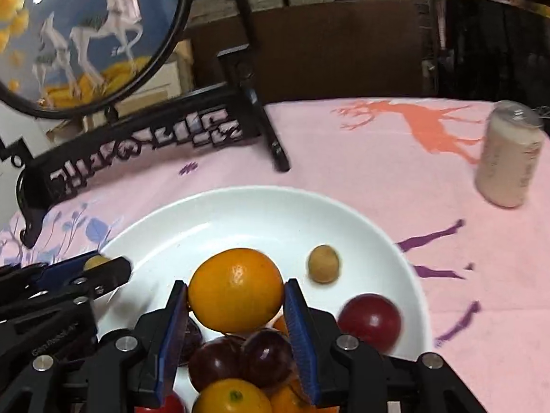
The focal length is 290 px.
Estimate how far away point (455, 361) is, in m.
0.127
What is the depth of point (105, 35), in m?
0.273
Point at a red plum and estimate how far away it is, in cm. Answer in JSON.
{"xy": [371, 322], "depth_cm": 13.3}
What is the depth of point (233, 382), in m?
0.109
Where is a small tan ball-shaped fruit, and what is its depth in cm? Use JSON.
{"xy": [323, 264], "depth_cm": 18.8}
